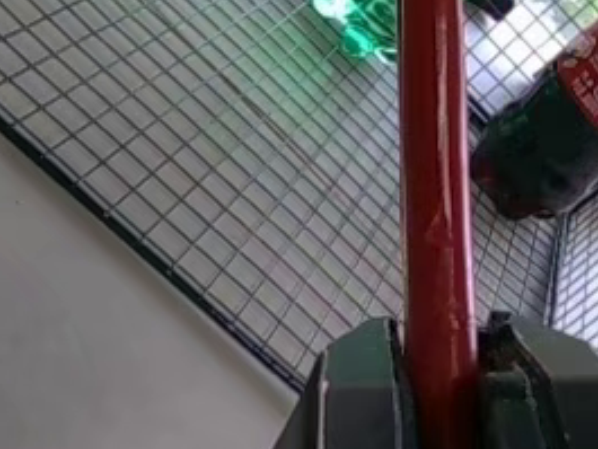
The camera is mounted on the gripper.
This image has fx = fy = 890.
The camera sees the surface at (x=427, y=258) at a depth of 8.4 centimeters.
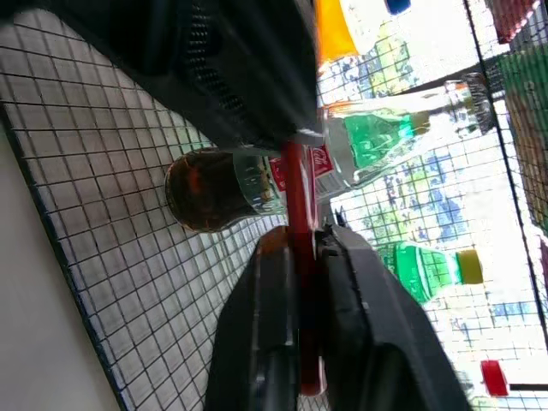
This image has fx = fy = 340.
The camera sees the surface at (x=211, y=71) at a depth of 6.1 centimeters.
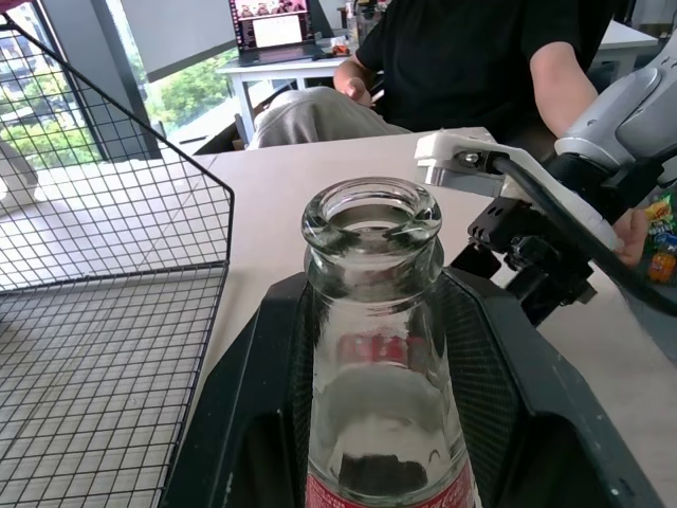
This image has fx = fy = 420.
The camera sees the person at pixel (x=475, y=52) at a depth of 87.7 centimeters.
